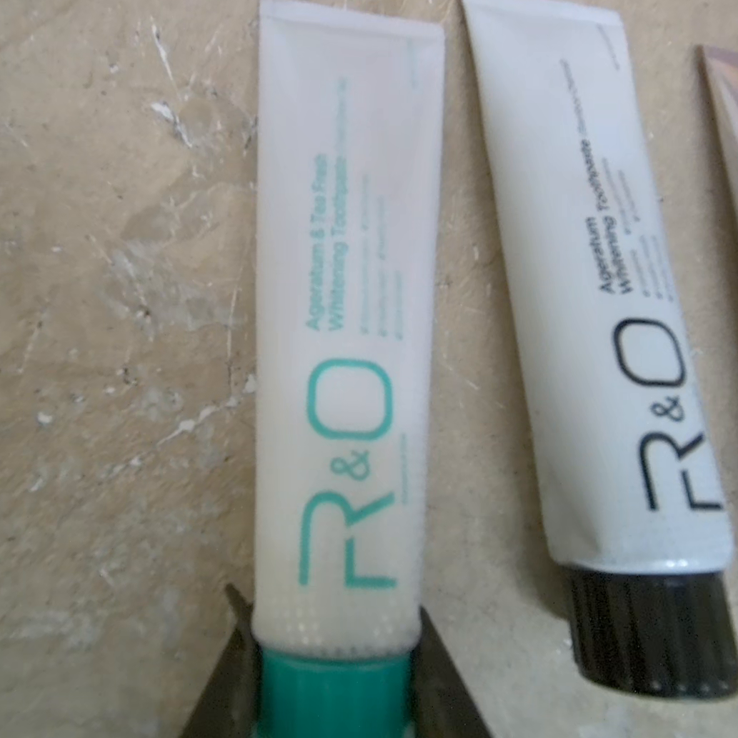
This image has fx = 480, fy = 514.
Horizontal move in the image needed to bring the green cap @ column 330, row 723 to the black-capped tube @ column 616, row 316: right.
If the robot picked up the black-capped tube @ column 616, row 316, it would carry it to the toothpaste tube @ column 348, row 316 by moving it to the left in the frame.
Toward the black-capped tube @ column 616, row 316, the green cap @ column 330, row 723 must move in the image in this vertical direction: up.
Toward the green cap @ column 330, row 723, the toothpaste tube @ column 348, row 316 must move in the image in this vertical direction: down.
